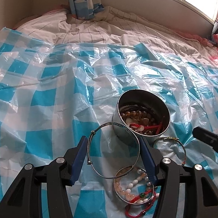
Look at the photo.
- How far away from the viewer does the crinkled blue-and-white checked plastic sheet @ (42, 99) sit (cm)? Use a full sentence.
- From the look of it, the crinkled blue-and-white checked plastic sheet @ (42, 99) is 22.1 centimeters from the camera.
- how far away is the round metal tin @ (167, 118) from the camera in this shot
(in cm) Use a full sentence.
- From the look of it, the round metal tin @ (167, 118) is 18.9 centimeters from the camera.
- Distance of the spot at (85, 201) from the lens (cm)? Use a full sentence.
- From the viewpoint of this photo, the spot at (85, 201) is 12.1 centimeters away.
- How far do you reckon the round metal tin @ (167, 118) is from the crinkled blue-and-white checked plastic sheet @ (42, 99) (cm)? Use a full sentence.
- Measured point to point, the round metal tin @ (167, 118) and the crinkled blue-and-white checked plastic sheet @ (42, 99) are 25.5 centimeters apart.
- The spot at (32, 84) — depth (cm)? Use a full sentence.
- The spot at (32, 84) has a depth from the camera of 24.5 centimeters.
